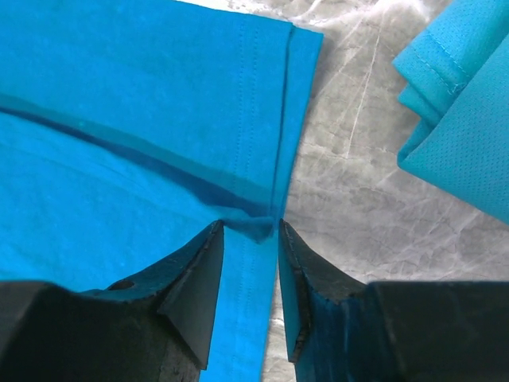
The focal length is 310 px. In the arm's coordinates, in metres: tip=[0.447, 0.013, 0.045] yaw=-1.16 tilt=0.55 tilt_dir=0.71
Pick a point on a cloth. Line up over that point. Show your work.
Cloth: pixel (153, 113)
Going straight down, the gripper lands at: (259, 206)
Gap right in the image ≈ -0.057 m
Gap up in the image ≈ 0.049 m
Image right, in the arm's axes = (cos(yaw), sin(yaw)) = (cos(-1.16), sin(-1.16)) = (0.399, -0.917)
Image up, in the arm's axes = (-sin(yaw), cos(yaw)) = (0.917, 0.399)
Move = gap right × image right + gap up × image up = -0.057 × (0.399, -0.917) + 0.049 × (0.917, 0.399) = (0.022, 0.072) m
Target = tip + move = (0.447, 0.013) + (0.022, 0.072) = (0.469, 0.085) m
Length of the move = √(0.022² + 0.072²) = 0.075 m
Lined up to begin with (within 0.02 m)? 0.075 ≥ 0.02, so no
